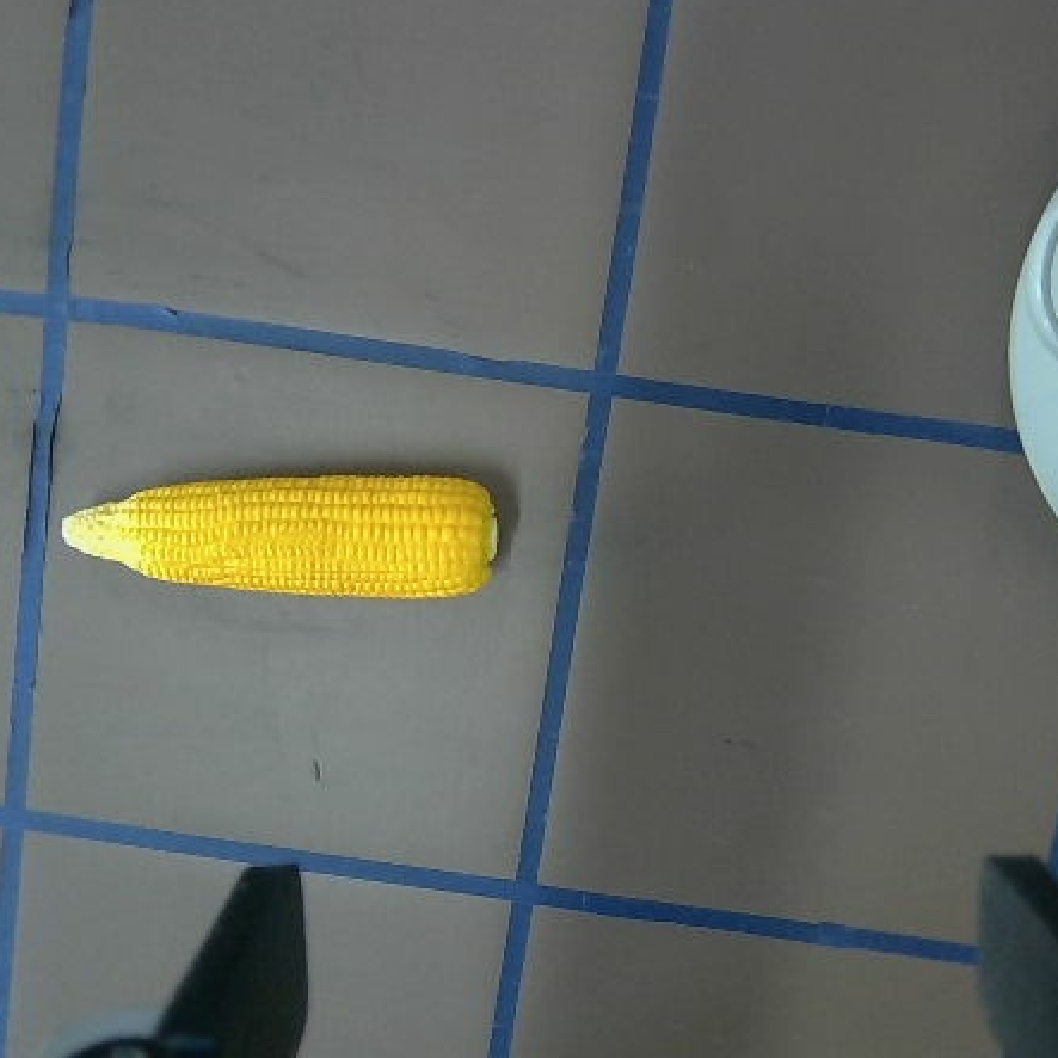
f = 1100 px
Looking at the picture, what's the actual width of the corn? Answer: 4.6cm.
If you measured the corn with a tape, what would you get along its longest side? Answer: 18.3cm.
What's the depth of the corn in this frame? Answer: 44.6cm.
